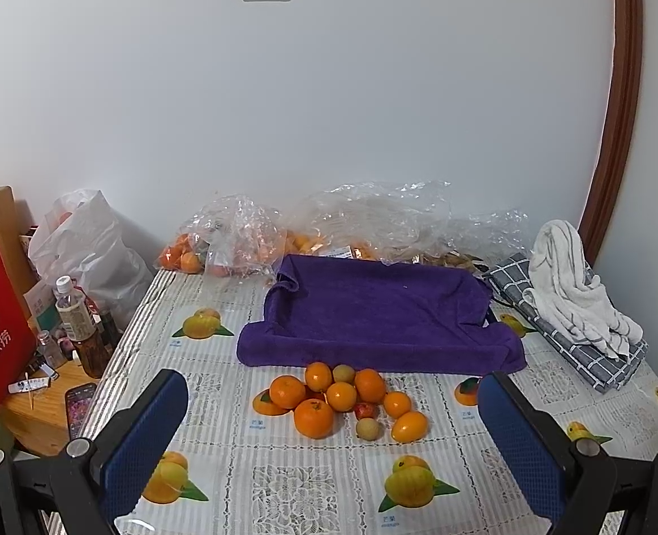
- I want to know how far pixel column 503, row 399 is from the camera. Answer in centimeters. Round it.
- around 9 cm
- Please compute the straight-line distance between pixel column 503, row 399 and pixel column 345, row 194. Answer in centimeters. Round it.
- around 58 cm
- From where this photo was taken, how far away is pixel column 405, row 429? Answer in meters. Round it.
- around 0.33 m
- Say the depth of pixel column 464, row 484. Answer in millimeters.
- around 288 mm
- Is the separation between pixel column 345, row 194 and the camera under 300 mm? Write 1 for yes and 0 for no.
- 0
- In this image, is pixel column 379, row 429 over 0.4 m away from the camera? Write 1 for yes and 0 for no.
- 0
